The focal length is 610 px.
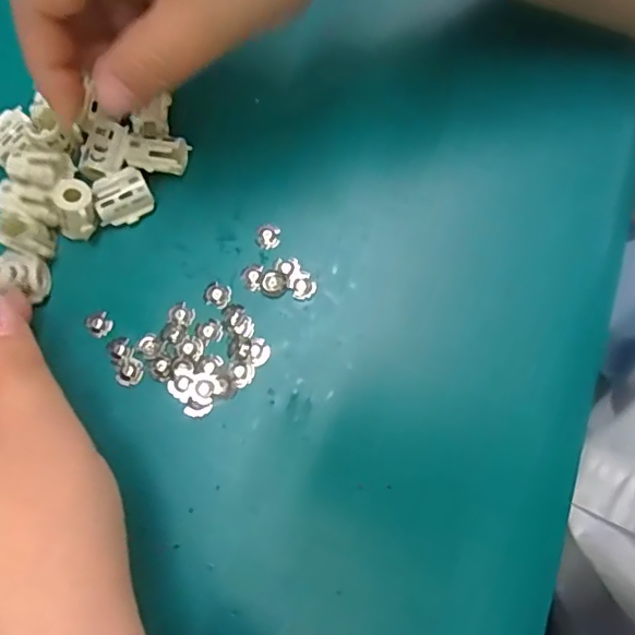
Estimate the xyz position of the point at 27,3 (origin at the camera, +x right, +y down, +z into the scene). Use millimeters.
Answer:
(-86, -93, 183)

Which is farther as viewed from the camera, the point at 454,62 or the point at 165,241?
the point at 454,62

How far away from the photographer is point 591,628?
0.954ft

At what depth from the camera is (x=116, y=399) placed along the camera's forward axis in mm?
226

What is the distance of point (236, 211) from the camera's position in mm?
249

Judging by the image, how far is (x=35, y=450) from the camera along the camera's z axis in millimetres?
169

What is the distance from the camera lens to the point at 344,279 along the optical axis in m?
0.240

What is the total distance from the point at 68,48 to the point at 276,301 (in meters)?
0.110

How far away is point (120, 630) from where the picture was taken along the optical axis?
15.5 cm

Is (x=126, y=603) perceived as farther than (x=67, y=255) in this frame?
No

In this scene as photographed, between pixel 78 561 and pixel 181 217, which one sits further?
pixel 181 217

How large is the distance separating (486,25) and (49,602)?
273 millimetres

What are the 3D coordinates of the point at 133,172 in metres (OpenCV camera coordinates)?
(-0.071, -0.056, 0.239)

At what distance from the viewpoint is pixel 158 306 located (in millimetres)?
239

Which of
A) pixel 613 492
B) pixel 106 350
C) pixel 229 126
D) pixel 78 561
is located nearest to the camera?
pixel 78 561

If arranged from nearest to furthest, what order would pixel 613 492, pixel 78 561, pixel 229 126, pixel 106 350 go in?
pixel 78 561
pixel 106 350
pixel 229 126
pixel 613 492

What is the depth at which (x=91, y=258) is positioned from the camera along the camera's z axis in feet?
0.798

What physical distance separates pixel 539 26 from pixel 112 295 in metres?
0.214

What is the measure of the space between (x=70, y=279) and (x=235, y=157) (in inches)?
3.26

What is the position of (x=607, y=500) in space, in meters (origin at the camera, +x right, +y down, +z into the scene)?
(0.136, 0.086, 0.289)

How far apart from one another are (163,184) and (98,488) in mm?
126

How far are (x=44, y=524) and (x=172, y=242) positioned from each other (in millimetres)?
120

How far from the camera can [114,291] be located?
240 mm
